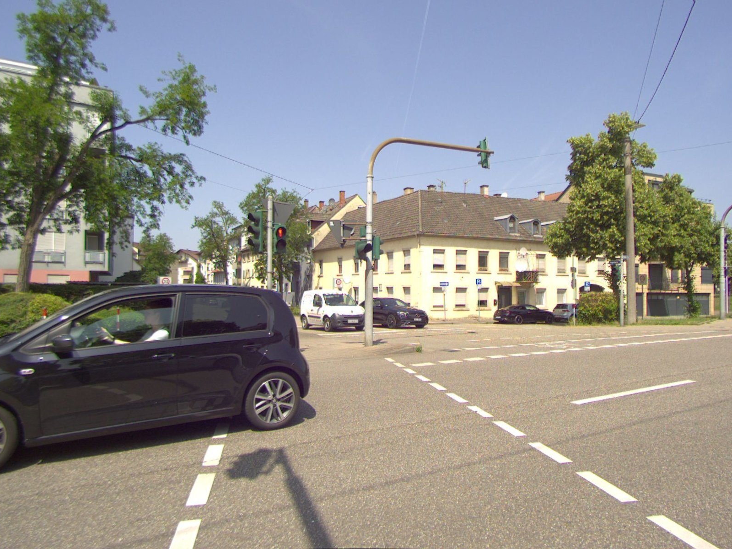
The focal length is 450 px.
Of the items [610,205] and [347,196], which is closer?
[610,205]

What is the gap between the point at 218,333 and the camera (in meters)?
4.90

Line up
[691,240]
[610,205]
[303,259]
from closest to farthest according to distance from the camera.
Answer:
[610,205] → [691,240] → [303,259]

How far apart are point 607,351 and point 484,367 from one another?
13.4 ft

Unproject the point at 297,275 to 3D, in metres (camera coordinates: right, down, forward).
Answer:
(-8.59, 0.07, 56.29)

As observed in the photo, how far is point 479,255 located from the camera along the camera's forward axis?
4080 centimetres

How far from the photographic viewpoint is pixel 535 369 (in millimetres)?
8303

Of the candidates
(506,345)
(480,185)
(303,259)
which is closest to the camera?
(506,345)

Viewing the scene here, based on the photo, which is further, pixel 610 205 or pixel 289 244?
pixel 289 244

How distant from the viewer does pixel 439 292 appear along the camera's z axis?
35245 mm

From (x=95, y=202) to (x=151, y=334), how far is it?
2001cm

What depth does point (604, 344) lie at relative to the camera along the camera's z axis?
1223 cm

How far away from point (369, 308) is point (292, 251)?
3539 centimetres

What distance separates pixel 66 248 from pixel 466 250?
35.2 metres

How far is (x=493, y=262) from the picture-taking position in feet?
122

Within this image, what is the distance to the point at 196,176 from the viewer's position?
76.0 feet

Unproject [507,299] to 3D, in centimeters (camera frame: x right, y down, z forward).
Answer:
(1181, 201, 3762)

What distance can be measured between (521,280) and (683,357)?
29.1 metres

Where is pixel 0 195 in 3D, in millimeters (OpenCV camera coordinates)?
(-17246, -3606, 21183)

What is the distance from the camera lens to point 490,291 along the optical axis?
3687 centimetres

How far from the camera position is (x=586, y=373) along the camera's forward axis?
800 cm

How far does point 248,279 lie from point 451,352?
69.1 m
